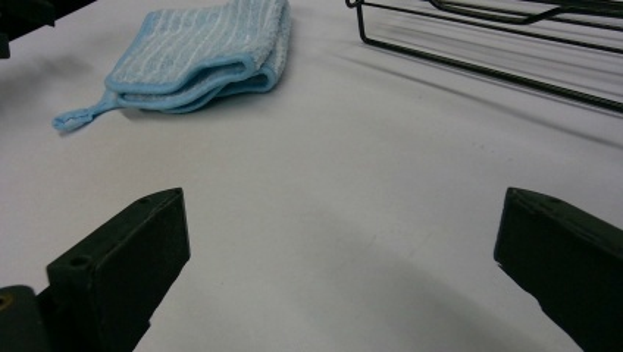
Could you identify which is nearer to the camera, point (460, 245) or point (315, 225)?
point (460, 245)

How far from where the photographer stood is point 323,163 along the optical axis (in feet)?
0.62

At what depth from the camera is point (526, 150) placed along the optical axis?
166mm

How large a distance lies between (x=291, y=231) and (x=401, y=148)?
7.9 centimetres

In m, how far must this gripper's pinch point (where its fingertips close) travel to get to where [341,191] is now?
0.06

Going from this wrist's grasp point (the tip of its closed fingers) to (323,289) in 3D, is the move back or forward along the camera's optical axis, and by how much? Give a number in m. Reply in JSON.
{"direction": "forward", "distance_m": 0.031}

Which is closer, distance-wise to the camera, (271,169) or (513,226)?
(513,226)

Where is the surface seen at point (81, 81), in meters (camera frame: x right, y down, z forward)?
(-0.245, -0.101, 0.338)

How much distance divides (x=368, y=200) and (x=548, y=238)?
3.91 inches

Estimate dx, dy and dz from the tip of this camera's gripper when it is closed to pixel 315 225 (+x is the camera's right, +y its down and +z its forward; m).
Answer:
(-0.007, 0.019, 0.053)

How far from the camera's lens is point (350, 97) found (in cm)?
22.5

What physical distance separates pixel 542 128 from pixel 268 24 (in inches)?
8.46

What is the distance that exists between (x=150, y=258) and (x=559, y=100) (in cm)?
22.1

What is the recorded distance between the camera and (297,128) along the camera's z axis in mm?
216

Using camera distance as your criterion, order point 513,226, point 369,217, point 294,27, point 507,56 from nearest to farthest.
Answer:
point 513,226 < point 369,217 < point 507,56 < point 294,27

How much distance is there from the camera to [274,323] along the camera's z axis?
0.454 ft

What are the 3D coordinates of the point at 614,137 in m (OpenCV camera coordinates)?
(0.153, -0.019, 0.160)

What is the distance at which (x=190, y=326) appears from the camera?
0.14 m

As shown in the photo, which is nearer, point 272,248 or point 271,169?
point 272,248

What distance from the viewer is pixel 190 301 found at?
153 mm

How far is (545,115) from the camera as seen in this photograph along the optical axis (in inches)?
7.01

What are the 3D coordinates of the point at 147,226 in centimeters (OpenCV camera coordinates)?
(-3.6, 1.1, 7.1)

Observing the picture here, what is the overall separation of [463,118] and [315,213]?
10.6cm

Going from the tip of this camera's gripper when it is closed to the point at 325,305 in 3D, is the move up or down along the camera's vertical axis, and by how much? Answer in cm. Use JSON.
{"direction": "down", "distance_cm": 5.0}

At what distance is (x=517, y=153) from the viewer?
0.546ft

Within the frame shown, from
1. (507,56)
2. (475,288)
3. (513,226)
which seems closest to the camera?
(513,226)

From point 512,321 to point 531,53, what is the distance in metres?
0.18
